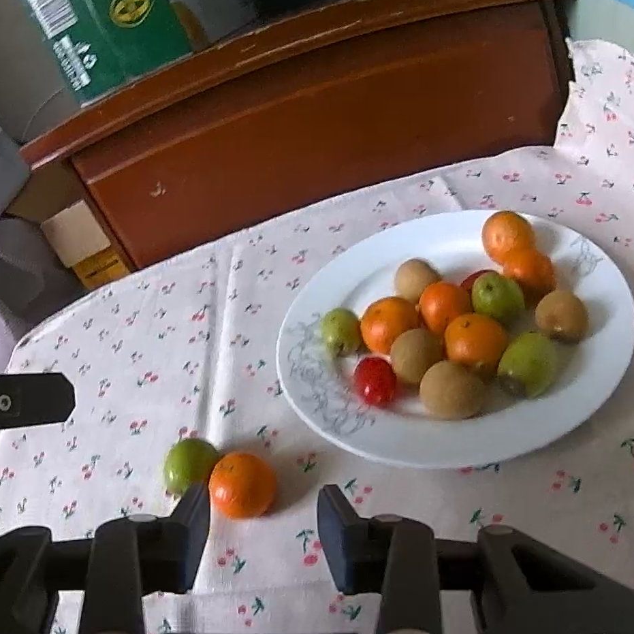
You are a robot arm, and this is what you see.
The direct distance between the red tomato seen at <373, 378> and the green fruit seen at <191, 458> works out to 9.8 centimetres.
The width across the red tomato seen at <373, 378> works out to 2.1 centimetres.
